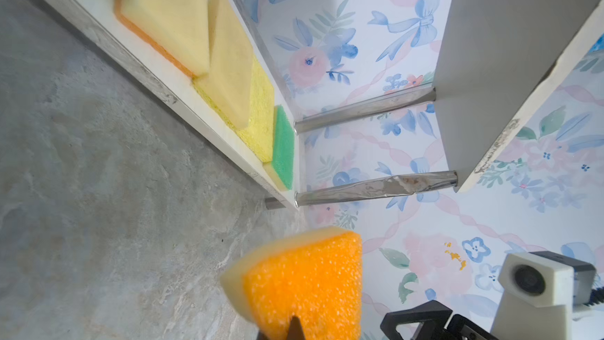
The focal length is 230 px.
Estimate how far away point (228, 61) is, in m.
0.239
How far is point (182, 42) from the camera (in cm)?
17.8
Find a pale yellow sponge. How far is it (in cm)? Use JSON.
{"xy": [162, 11], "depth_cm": 16.3}
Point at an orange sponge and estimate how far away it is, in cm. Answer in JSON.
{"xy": [299, 277], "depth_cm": 8.8}
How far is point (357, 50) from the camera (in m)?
0.661
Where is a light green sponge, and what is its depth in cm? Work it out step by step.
Pixel: (278, 168)
Edges: (277, 187), (281, 105)
Apparent size = √((281 − 277)² + (187 − 105)²) = 82 px
Real size ≈ 12.5 cm
Distance from the camera = focal length × real size ÷ apparent size = 230 × 12.5 ÷ 82 = 35.1 cm
